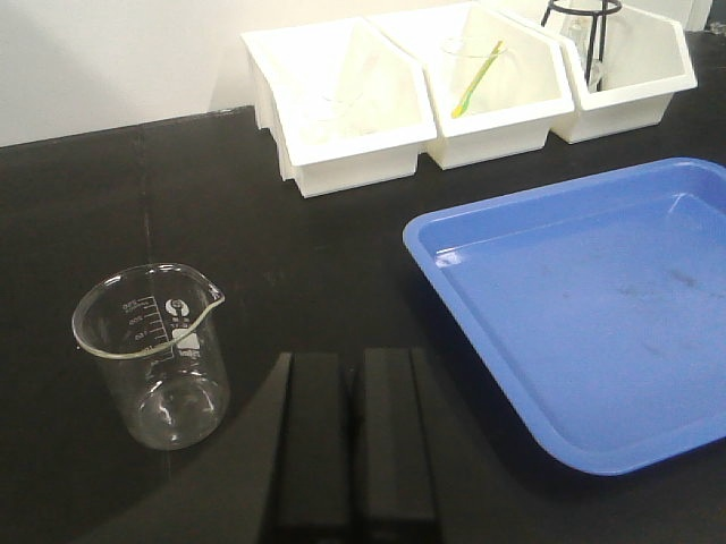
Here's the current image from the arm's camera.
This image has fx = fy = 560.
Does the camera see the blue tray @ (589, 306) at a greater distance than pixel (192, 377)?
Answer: yep
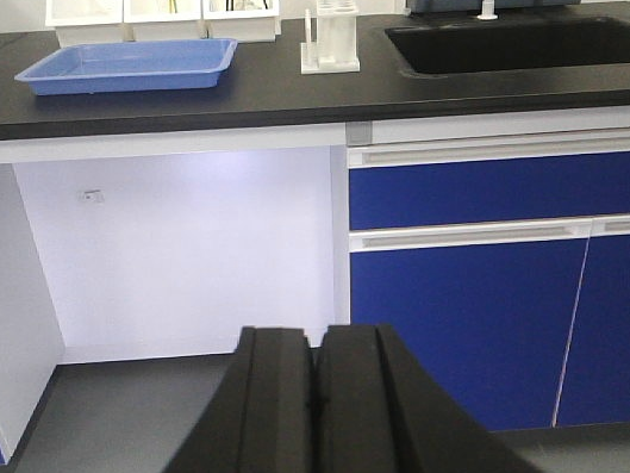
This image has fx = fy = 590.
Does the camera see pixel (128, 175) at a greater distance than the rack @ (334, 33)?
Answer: yep
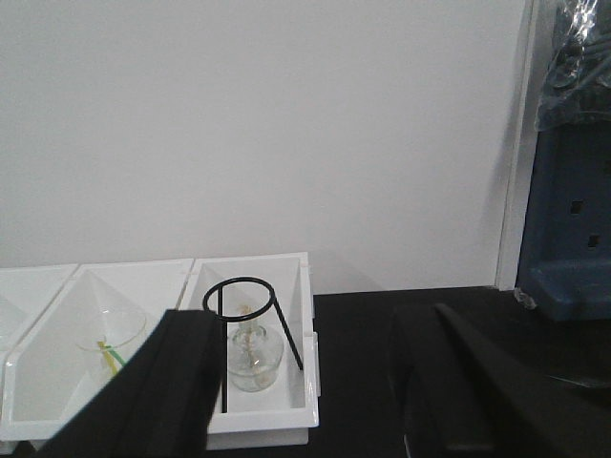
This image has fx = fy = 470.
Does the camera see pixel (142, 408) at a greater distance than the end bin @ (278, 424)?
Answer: nope
